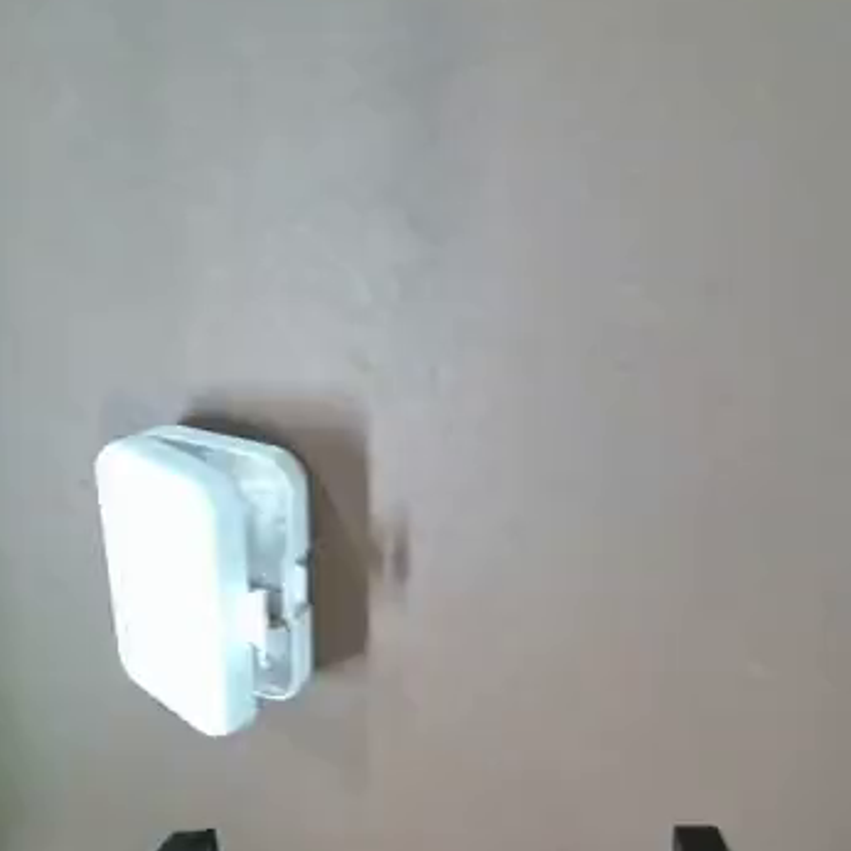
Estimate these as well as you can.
* **the box width (centimetres):** 7.7
* **approx. length of the box (centimetres):** 11.8
